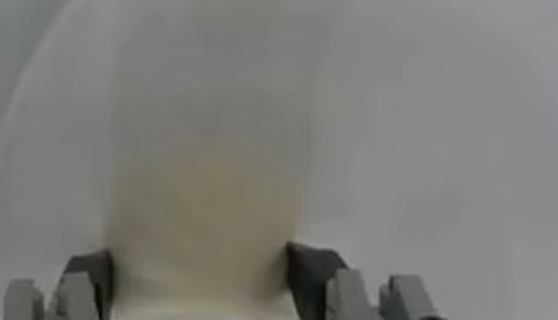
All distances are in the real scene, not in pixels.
Straight-line distance, the spot at pixel (217, 146) to the spot at pixel (454, 115): 10 cm.
When the spot at pixel (454, 115) and the spot at pixel (154, 14) are compared by camera distance, the farther is the spot at pixel (454, 115).
Relative to the camera, the spot at pixel (217, 146) sits at a depth of 25 cm.
